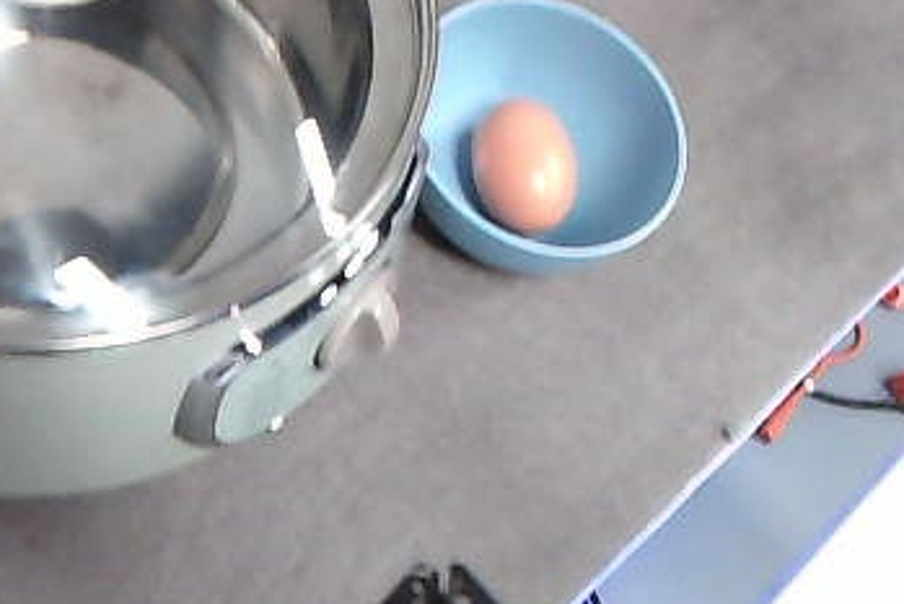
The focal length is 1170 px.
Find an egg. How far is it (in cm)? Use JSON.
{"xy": [527, 169], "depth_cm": 48.5}
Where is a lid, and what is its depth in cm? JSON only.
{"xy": [1, 47], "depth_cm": 43.0}
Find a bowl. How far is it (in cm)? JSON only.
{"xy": [537, 47], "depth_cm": 50.5}
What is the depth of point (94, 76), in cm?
43.7
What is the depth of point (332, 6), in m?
0.411
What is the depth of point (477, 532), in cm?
45.4
